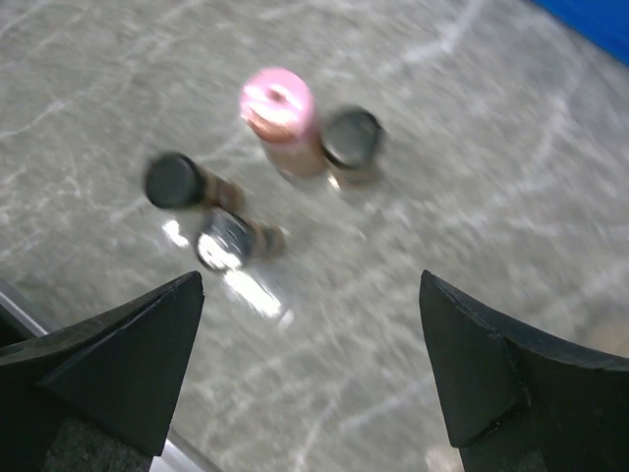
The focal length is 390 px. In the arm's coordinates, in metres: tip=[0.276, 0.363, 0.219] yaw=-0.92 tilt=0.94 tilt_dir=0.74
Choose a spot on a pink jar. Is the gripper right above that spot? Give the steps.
Pink jar: at (277, 100)
Where the gripper would land: (346, 267)
Gap right in the image ≈ -0.037 m
Gap up in the image ≈ 0.111 m
Image right, in the arm's axes = (cos(yaw), sin(yaw)) = (cos(-0.92), sin(-0.92)) = (0.606, -0.796)
Image up, in the arm's axes = (-sin(yaw), cos(yaw)) = (0.796, 0.606)
Move = gap right × image right + gap up × image up = -0.037 × (0.606, -0.796) + 0.111 × (0.796, 0.606) = (0.066, 0.097) m
Goal = tip + move = (0.276, 0.363) + (0.066, 0.097) = (0.342, 0.460) m
Distance to move = √(0.066² + 0.097²) = 0.117 m
Lined up (within 0.02 m)? 0.117 ≥ 0.02, so no
